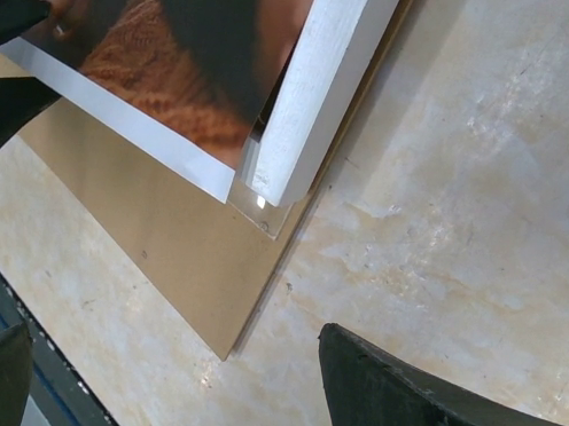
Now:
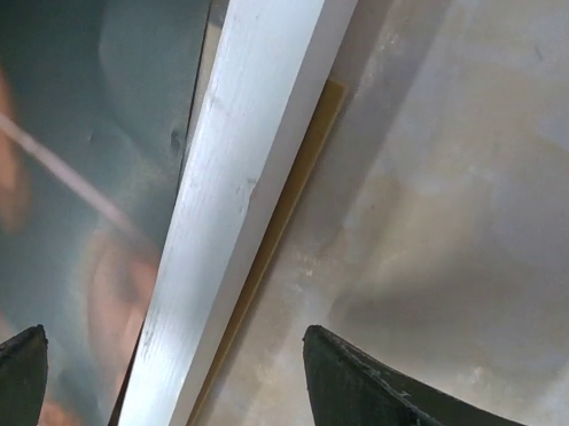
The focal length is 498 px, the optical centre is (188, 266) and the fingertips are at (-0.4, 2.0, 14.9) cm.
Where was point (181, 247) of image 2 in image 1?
out of view
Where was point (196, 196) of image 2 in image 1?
out of view
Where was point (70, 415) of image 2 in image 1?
[224, 111]
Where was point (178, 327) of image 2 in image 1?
out of view
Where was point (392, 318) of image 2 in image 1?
out of view
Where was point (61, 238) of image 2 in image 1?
out of view
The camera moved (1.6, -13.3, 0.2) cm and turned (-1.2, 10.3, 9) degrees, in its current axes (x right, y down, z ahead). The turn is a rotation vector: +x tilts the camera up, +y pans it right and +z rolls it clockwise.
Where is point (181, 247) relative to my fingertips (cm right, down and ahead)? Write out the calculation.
In image 1: out of view, so can't triangulate
Depth by eye ≈ 14.4 cm
Right of the camera = (x - centre x) × depth / focal length = (181 - 188) × 14.4 / 498 = -0.2 cm
Down from the camera = (y - centre y) × depth / focal length = (247 - 266) × 14.4 / 498 = -0.5 cm
Offset = (right, down, depth) - fingertips = (-0.2, -0.5, 14.4) - (-0.4, 2.0, 14.9) = (0.2, -2.5, -0.5) cm
Between the fingers? no
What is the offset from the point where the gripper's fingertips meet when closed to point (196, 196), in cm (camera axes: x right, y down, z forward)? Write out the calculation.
In image 1: out of view, so can't triangulate
Depth by eye ≈ 13.5 cm
Right of the camera = (x - centre x) × depth / focal length = (196 - 188) × 13.5 / 498 = 0.2 cm
Down from the camera = (y - centre y) × depth / focal length = (196 - 266) × 13.5 / 498 = -1.9 cm
Offset = (right, down, depth) - fingertips = (0.2, -1.9, 13.5) - (-0.4, 2.0, 14.9) = (0.6, -3.9, -1.4) cm
Between the fingers? no
